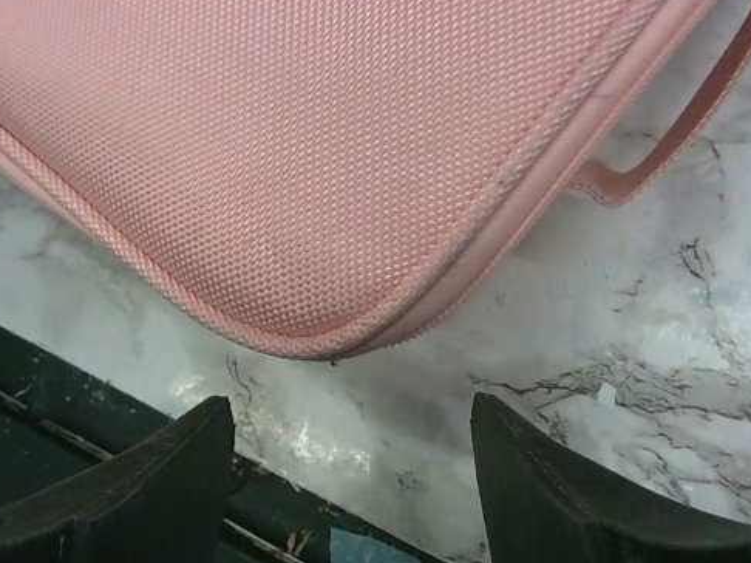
### By how much should the gripper move forward to bring its tips level with the pink case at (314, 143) (cm)?
1.9 centimeters

### State the lateral offset of the pink case with respect to the gripper tips. [cm]
left by 0.5 centimeters

